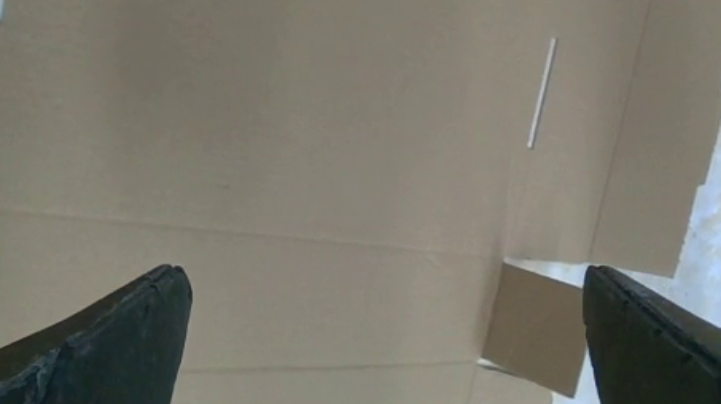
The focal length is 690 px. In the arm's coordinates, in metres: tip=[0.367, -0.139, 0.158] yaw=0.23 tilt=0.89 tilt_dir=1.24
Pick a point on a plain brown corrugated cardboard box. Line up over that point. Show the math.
Plain brown corrugated cardboard box: pixel (239, 101)
Spot straight below the gripper: (184, 198)
Error right in the image ≈ 0.023 m
Error up in the image ≈ 0.037 m
Image right, in the arm's axes = (cos(yaw), sin(yaw)) = (cos(0.23), sin(0.23)) = (0.974, 0.228)
Image up, in the arm's axes = (-sin(yaw), cos(yaw)) = (-0.228, 0.974)
Move = error right · image right + error up · image up = 0.023 · (0.974, 0.228) + 0.037 · (-0.228, 0.974) = (0.014, 0.041) m
Goal = tip + move = (0.367, -0.139) + (0.014, 0.041) = (0.381, -0.098) m
Length of the move = √(0.014² + 0.041²) = 0.043 m
Lined up before the move (within 0.02 m)? 0.043 ≥ 0.02, so no
